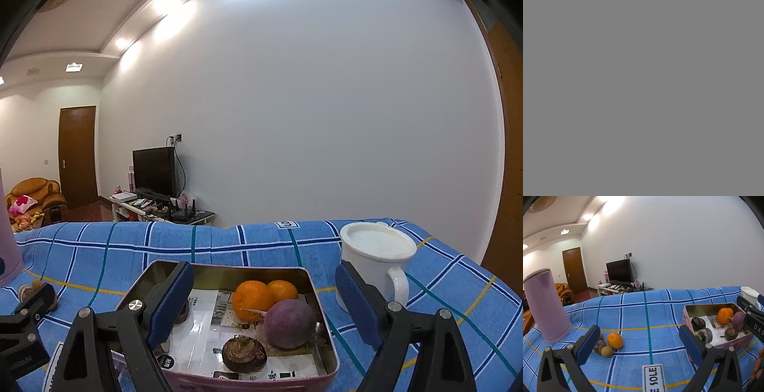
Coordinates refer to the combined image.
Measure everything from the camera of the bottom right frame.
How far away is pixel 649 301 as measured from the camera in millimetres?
299

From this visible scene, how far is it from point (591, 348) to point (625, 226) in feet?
6.66

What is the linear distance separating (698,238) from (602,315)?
1.28m

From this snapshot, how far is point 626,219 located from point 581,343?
207.3 cm

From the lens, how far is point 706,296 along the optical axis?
0.28 metres

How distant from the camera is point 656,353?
16.8 cm

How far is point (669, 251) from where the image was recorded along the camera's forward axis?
4.023 feet

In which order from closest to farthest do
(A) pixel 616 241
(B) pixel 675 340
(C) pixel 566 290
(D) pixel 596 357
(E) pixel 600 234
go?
1. (D) pixel 596 357
2. (B) pixel 675 340
3. (A) pixel 616 241
4. (E) pixel 600 234
5. (C) pixel 566 290

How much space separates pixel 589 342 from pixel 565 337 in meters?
0.26

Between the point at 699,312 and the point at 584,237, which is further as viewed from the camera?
the point at 584,237

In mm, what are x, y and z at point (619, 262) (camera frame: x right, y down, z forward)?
(-463, -618, 1754)

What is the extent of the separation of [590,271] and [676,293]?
12.358 ft

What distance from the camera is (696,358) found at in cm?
6.2

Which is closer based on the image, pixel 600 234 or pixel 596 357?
pixel 596 357

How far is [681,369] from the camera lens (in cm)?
12.2

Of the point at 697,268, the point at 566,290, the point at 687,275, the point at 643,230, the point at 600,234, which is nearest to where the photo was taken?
the point at 697,268

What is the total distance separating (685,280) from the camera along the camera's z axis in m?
1.23

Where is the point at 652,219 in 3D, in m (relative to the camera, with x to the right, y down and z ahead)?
(0.158, -1.174, 1.160)

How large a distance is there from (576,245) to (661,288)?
4255 mm

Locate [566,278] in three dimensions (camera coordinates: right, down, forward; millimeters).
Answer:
(-3289, -739, 3056)

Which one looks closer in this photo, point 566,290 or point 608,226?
point 608,226

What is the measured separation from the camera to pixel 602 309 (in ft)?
0.95

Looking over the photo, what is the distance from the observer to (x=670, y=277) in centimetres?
136.1
